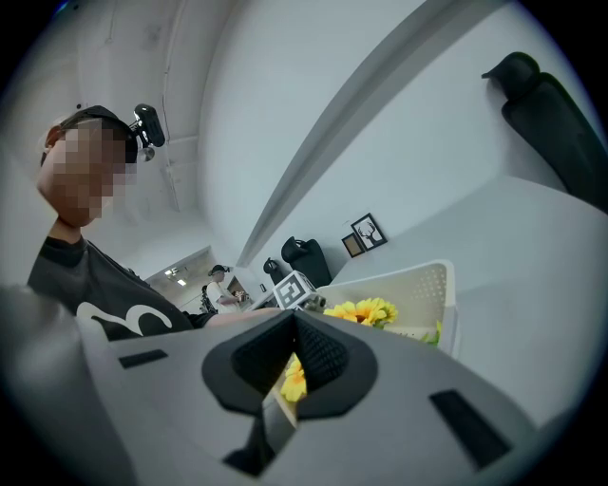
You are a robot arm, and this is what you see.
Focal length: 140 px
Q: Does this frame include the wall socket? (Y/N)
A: N
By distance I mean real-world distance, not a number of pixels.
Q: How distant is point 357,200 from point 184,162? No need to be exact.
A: About 8 feet
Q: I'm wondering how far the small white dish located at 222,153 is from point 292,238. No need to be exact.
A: I don't see any small white dish in this image.
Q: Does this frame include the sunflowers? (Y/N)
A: Y
